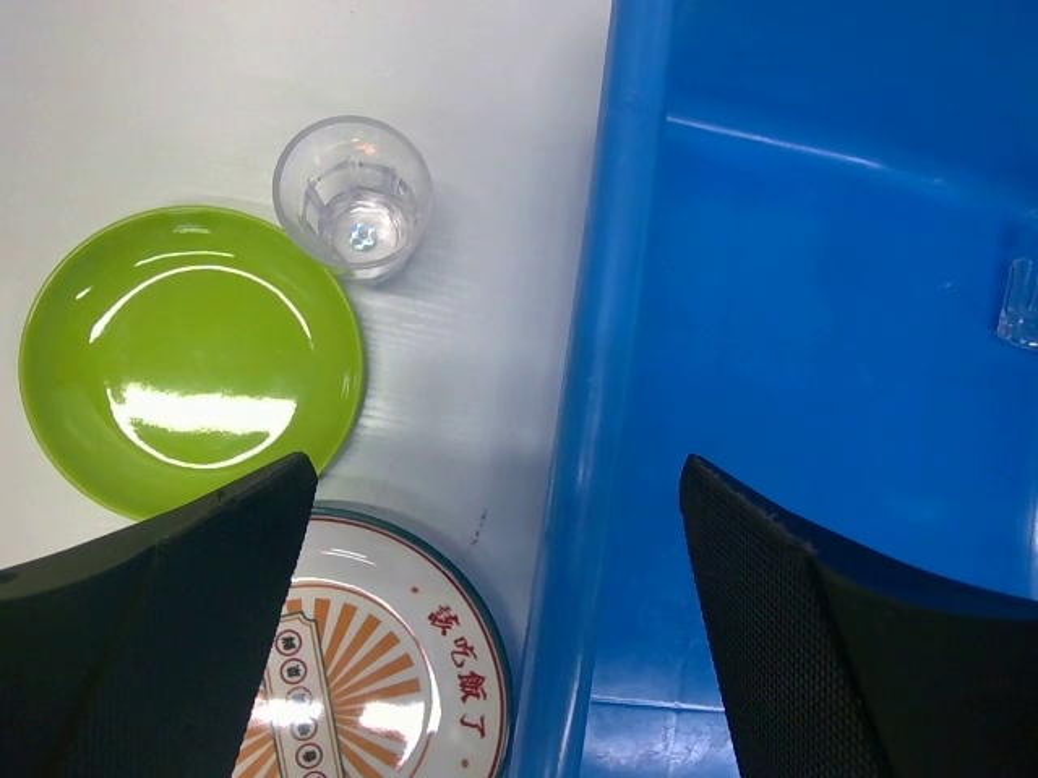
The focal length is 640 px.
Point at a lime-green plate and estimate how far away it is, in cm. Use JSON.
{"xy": [187, 357], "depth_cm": 30.7}
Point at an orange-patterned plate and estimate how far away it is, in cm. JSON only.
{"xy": [381, 665], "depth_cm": 31.6}
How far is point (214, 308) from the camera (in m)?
0.310
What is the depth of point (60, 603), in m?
0.067
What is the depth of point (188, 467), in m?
0.305
